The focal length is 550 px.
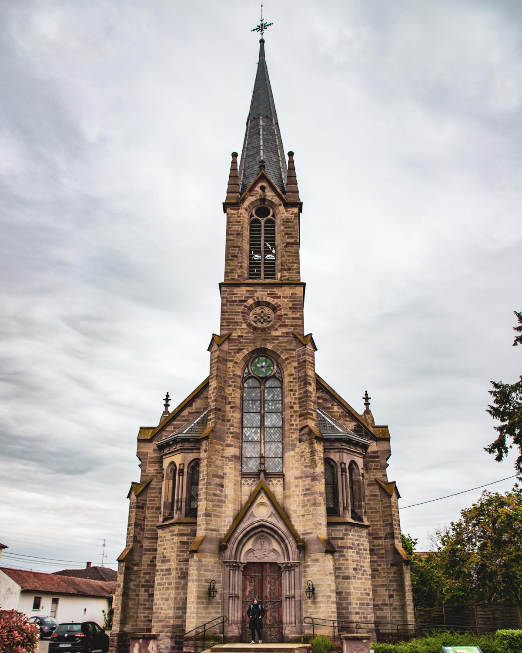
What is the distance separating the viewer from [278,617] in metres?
20.0

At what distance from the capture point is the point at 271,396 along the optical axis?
24031 millimetres

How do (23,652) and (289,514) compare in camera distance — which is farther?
(289,514)

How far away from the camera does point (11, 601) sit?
4369cm

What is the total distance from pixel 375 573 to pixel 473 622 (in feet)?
21.3

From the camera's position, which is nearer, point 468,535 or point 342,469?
point 342,469

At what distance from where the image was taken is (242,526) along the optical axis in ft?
68.8

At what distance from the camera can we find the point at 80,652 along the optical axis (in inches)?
907

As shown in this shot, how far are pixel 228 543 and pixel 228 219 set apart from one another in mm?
15467

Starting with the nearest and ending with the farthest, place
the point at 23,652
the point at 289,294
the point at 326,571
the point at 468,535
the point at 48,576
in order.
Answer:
the point at 23,652, the point at 326,571, the point at 289,294, the point at 468,535, the point at 48,576

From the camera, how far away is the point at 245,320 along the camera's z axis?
25.4 m

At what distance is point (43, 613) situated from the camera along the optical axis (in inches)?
1821

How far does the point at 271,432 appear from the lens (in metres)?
23.3

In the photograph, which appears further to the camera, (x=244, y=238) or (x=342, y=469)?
(x=244, y=238)

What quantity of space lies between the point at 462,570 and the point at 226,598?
17707 mm

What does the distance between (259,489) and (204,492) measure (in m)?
2.16

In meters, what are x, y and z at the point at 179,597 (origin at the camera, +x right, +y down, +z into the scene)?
(-3.08, 10.17, 20.66)

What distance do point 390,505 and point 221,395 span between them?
28.7 feet

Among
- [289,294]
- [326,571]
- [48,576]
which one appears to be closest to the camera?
[326,571]

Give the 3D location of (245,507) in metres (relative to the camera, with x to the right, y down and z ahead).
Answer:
(-0.60, 7.00, 21.25)

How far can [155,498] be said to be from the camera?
24.3m

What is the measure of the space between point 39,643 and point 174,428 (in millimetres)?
13315

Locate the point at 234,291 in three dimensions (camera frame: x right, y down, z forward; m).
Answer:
(-1.25, -1.66, 26.16)
